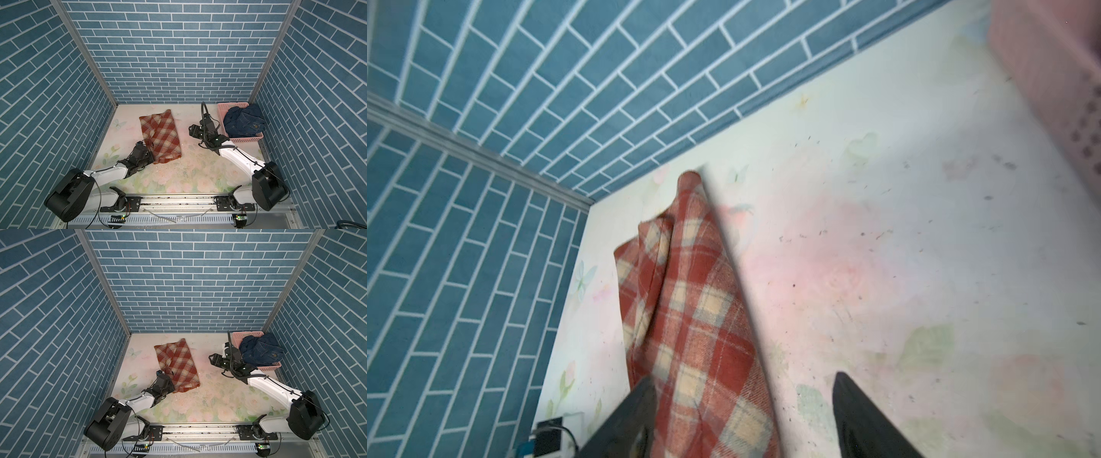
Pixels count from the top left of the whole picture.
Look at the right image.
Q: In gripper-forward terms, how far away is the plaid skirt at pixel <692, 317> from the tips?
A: 0.20 metres.
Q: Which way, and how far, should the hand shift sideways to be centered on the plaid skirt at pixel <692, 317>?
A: Left 0.06 metres.
